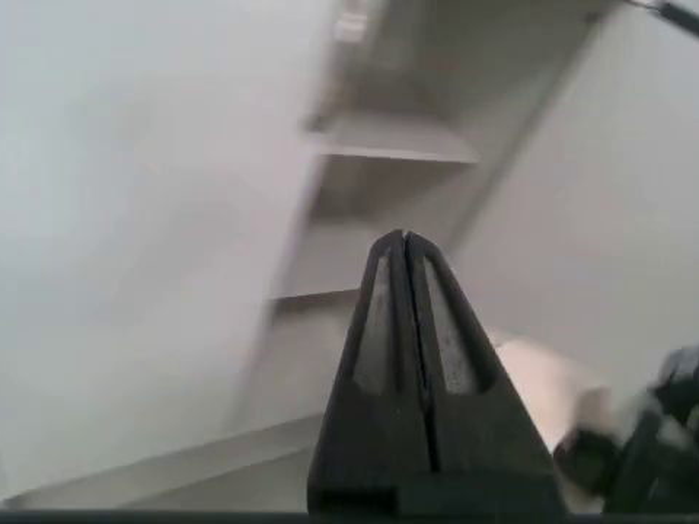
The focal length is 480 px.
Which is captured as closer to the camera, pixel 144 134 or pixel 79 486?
pixel 144 134

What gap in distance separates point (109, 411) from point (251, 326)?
16.3cm

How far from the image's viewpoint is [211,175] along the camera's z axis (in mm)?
387

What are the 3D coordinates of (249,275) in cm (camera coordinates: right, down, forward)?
(-9.9, 1.4, 47.4)

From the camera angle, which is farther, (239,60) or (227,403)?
(227,403)

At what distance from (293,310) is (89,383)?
0.323 metres

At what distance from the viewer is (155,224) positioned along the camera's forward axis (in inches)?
15.20

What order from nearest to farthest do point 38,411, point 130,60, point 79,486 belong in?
point 130,60
point 38,411
point 79,486

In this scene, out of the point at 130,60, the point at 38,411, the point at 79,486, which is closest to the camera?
the point at 130,60

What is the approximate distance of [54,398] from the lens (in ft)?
1.431

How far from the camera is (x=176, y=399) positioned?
20.87 inches

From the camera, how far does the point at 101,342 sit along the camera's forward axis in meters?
0.426

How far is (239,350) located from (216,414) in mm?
114

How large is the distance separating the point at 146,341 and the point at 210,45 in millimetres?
274

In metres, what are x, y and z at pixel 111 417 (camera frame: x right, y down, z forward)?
(-0.245, 0.160, 0.491)

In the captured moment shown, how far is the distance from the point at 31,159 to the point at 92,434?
311 millimetres

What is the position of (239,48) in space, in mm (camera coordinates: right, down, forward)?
(-78, -152, 340)

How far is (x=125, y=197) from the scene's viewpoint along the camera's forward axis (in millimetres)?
359

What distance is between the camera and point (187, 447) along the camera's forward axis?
601mm

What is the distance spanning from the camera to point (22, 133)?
0.298 metres

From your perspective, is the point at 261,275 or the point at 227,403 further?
the point at 227,403

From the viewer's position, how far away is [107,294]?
40.1 centimetres

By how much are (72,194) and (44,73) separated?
0.083 m
